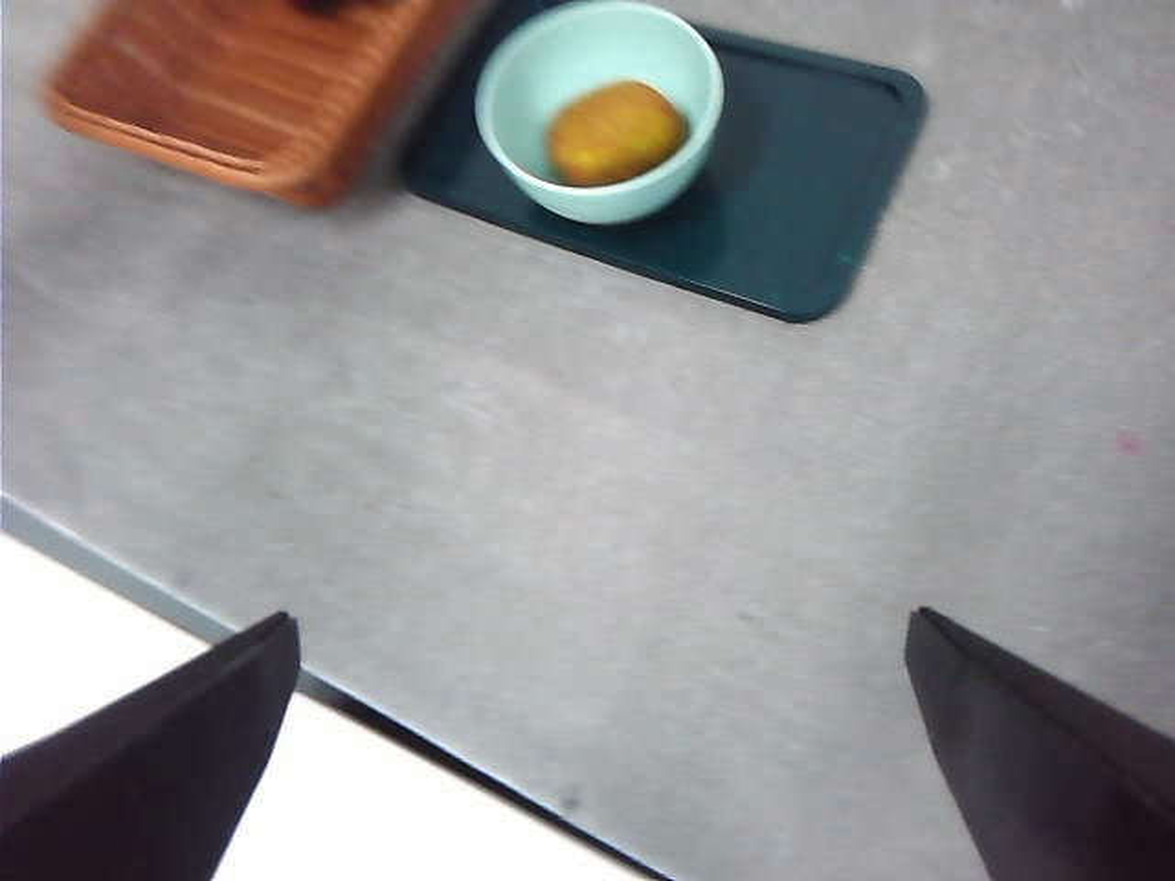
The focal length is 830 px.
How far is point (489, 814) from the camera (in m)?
0.35
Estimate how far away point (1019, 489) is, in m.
0.37
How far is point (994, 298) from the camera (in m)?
0.41
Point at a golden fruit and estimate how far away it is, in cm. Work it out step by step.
Location: (615, 134)
Edges: (550, 165), (671, 104)
Size in pixels = √((671 − 550)² + (165 − 104)²) = 136 px
Physical size ≈ 6.8 cm
Distance = focal length × physical size / size in pixels = 830 × 6.8 / 136 = 41.5 cm
